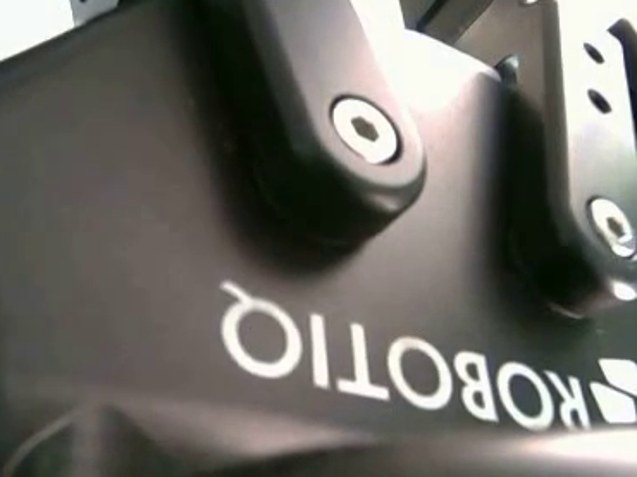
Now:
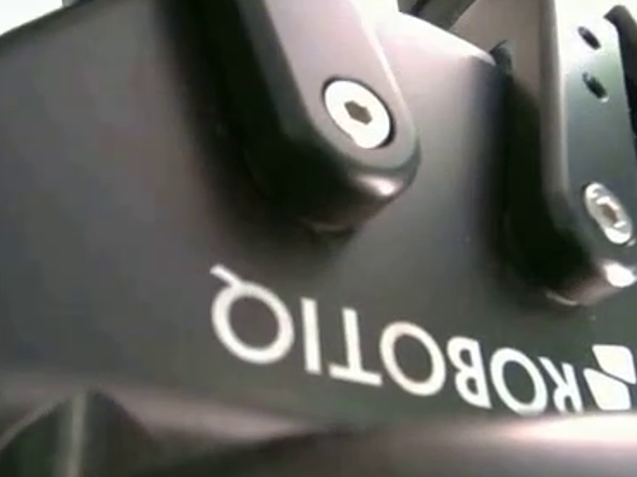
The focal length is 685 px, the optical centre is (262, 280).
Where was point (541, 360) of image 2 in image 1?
moved
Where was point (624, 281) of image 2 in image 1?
moved
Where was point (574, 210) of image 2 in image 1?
moved
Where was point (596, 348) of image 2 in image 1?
moved
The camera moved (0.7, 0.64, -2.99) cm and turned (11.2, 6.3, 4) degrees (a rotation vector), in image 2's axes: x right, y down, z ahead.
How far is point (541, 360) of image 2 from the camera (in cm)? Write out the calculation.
Same point in image 1: it moved, so can't triangulate
Estimated depth ≈ 8.4 cm
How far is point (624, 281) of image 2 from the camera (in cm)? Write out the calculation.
Same point in image 1: it moved, so can't triangulate
Estimated depth ≈ 8.7 cm
